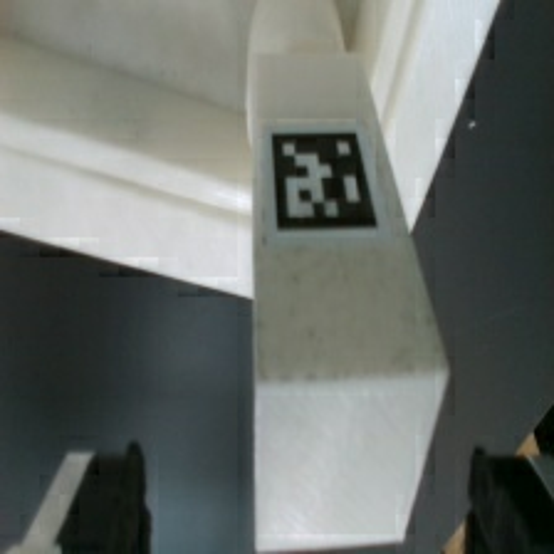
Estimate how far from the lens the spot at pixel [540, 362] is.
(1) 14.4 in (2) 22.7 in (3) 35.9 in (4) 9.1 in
(4) 9.1 in
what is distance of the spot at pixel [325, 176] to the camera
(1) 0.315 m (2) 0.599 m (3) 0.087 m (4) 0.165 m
(3) 0.087 m
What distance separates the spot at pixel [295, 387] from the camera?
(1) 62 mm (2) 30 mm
(1) 62 mm
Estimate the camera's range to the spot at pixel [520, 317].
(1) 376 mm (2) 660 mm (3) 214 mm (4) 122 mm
(3) 214 mm
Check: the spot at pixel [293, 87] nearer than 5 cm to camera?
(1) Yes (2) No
(2) No
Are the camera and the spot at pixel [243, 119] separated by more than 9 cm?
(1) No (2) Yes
(2) Yes
